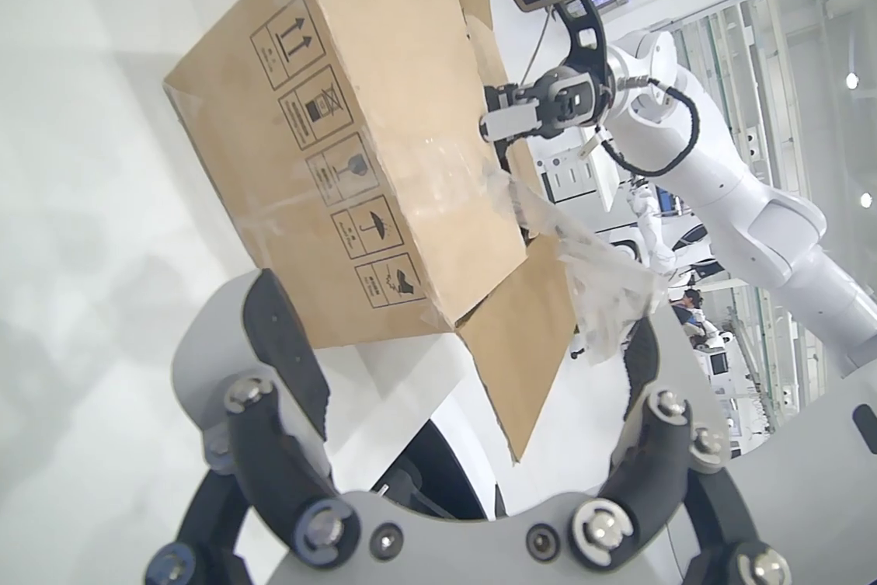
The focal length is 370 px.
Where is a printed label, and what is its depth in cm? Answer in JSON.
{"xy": [289, 45], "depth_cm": 20.8}
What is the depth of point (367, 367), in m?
0.386
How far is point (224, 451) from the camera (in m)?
0.077
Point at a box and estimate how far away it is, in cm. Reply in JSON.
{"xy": [330, 105], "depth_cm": 21.5}
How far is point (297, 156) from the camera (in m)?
0.240
